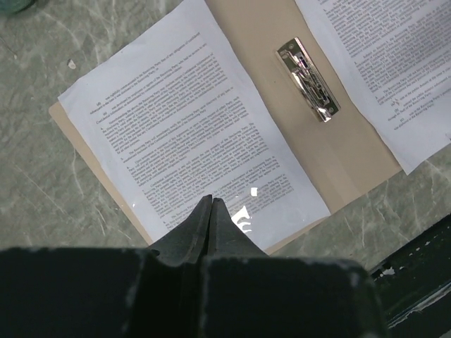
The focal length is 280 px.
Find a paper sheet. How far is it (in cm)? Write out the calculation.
Location: (174, 121)
Opposite edges: (118, 190), (262, 103)
Size in the image = √((262 - 118)² + (190 - 103)²) = 168 px
Real size ≈ 20.5 cm
Distance from the camera = focal length × real size / size in the image = 280 × 20.5 / 168 = 34.2 cm
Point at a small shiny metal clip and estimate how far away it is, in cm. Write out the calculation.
Location: (294, 58)
Opposite edges: (286, 43), (331, 117)
Size in the image = √((331 - 286)² + (117 - 43)²) = 87 px
Real size ≈ 10.0 cm
Distance from the camera = focal length × real size / size in the image = 280 × 10.0 / 87 = 32.2 cm
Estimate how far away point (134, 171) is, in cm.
33.9
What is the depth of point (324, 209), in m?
0.343
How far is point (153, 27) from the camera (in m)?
0.313
